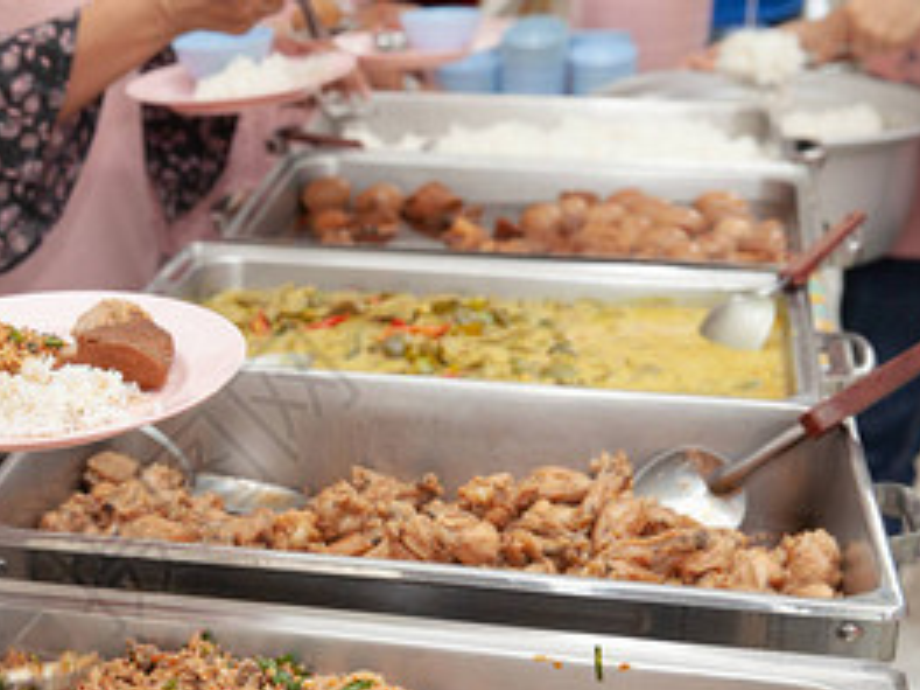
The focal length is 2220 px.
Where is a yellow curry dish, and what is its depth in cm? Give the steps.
Location: (505, 341)
Opposite edges: (211, 306), (785, 362)
Apparent span = √((785 − 211)² + (362 − 306)²) = 577 px
Actual span ≈ 41.6 cm
Depth = focal length × actual span / apparent span = 2220 × 41.6 / 577 = 160.1 cm
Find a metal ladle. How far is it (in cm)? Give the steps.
Location: (229, 485)
Opposite edges: (141, 432), (302, 506)
Apparent span = √((302 − 141)² + (506 − 432)²) = 177 px
Actual span ≈ 11.9 cm
Depth = focal length × actual span / apparent span = 2220 × 11.9 / 177 = 149.3 cm
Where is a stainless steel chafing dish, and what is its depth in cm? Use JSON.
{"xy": [456, 453], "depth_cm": 146.8}
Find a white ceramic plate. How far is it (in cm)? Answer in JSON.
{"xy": [57, 320], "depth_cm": 128.4}
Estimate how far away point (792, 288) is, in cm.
160.3
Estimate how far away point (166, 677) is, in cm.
120.0
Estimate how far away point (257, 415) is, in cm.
149.7
